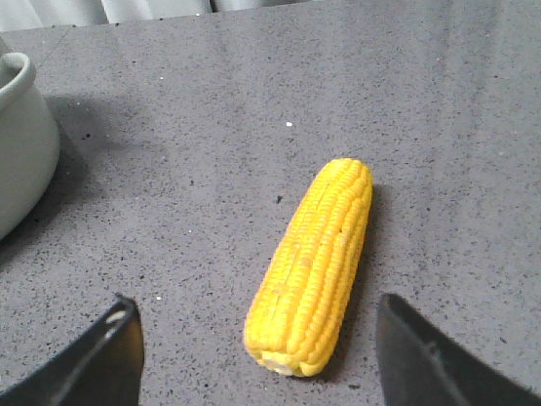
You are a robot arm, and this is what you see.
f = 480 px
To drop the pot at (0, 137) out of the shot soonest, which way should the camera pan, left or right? right
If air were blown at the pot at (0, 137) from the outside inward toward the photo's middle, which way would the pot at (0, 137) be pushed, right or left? right
